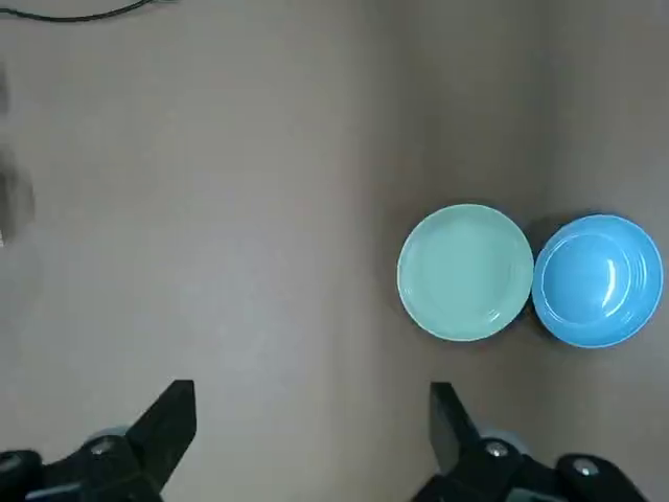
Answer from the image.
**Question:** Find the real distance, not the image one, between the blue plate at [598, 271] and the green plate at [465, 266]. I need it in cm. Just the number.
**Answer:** 20.4

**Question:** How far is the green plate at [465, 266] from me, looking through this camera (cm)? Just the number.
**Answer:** 60.1

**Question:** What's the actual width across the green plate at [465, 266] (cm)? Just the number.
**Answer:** 19.9

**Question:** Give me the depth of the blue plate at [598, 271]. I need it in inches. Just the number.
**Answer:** 23.9

